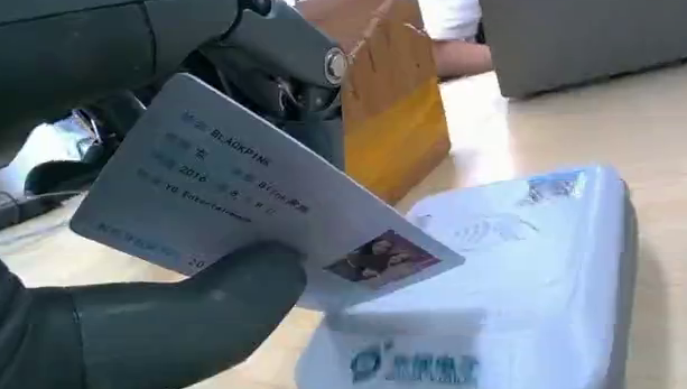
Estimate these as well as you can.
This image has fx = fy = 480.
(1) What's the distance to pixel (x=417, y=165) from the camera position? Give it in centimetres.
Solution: 32.9 cm.
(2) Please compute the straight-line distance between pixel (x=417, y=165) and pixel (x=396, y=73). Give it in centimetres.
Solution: 6.4 cm.
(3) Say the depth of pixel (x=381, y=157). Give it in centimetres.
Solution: 29.2 cm.
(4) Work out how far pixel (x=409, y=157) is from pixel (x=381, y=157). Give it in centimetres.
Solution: 3.4 cm.
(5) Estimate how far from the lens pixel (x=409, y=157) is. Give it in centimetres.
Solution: 31.9 cm.
